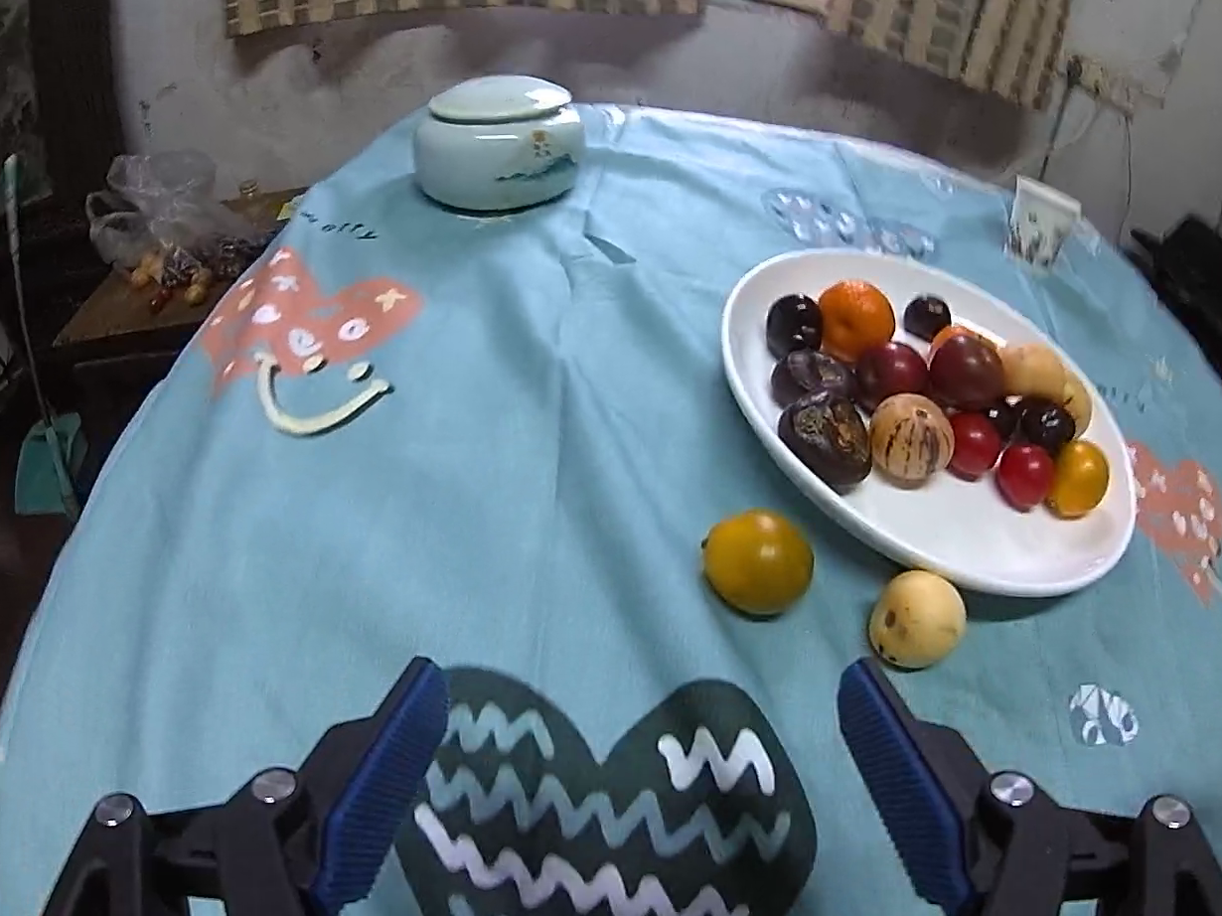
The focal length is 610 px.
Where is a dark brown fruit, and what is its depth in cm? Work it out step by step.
Location: (826, 433)
Edge pixels: (797, 401), (867, 474)
Apparent size = sqrt((867 - 797)^2 + (474 - 401)^2) = 101 px
Actual size: about 4.4 cm
Distance = focal length * actual size / apparent size = 610 * 4.4 / 101 = 26.6 cm
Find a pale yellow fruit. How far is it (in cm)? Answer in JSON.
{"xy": [919, 617], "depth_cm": 20.4}
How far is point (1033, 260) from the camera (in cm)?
47.2
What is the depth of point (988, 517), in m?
0.272
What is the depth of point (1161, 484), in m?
0.316
